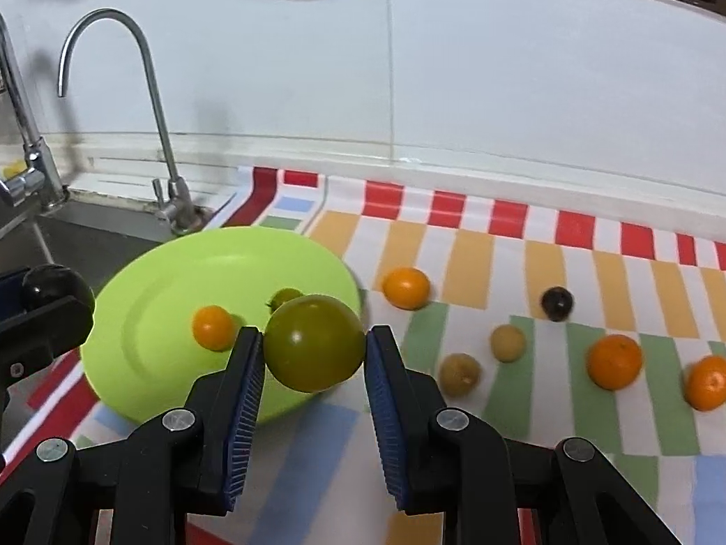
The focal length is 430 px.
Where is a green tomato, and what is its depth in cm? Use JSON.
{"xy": [315, 342], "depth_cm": 11.3}
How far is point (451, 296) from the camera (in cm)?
33.7
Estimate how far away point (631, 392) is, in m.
0.227
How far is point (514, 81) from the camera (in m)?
0.363
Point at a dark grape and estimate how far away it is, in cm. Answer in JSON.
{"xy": [557, 303], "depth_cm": 29.0}
